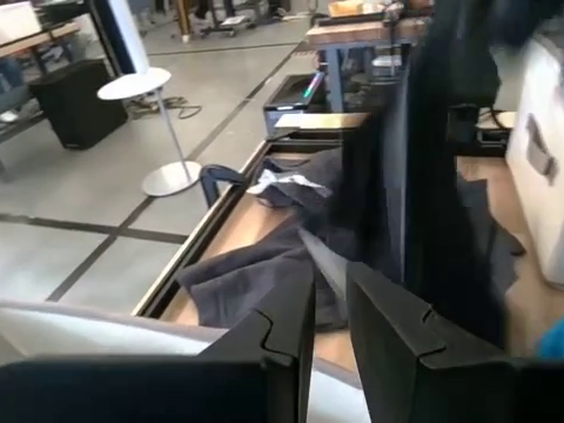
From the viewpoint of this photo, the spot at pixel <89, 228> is 2.34 metres away.
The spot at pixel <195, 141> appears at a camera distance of 3.07 metres.
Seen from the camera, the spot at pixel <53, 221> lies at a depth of 2.49 metres.
